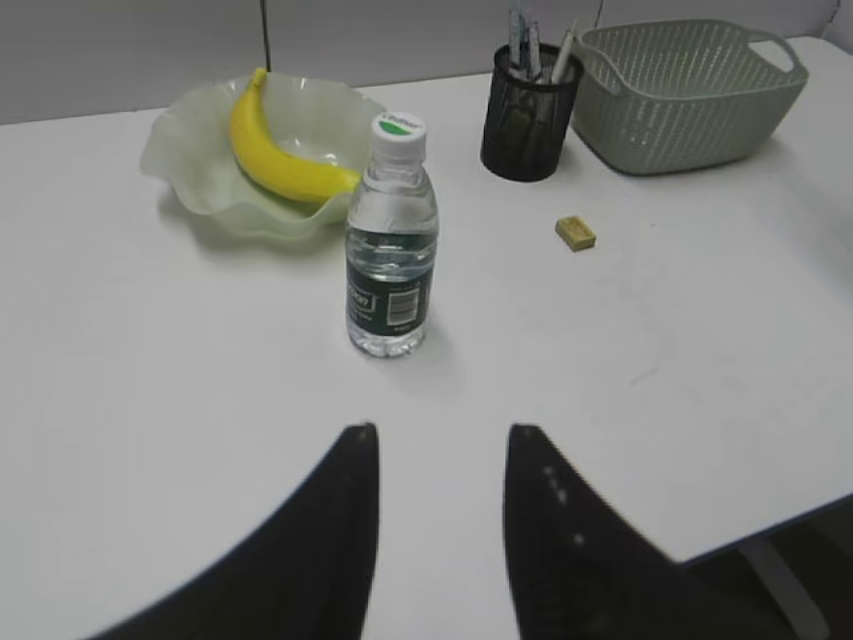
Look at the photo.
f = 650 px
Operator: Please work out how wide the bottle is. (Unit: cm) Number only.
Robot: 6
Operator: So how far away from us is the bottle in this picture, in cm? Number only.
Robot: 39
